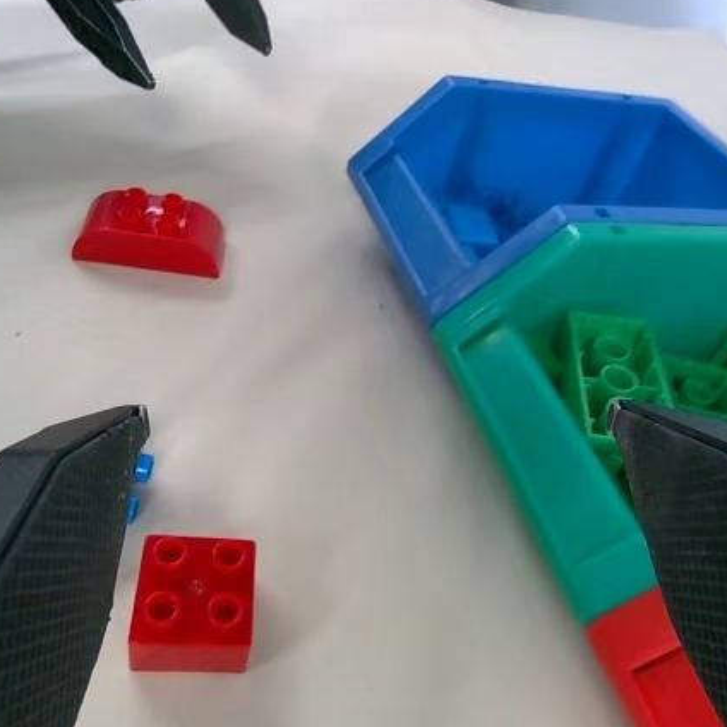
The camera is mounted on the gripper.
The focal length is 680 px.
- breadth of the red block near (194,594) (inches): 1.2
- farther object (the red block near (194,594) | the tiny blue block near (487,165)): tiny blue block
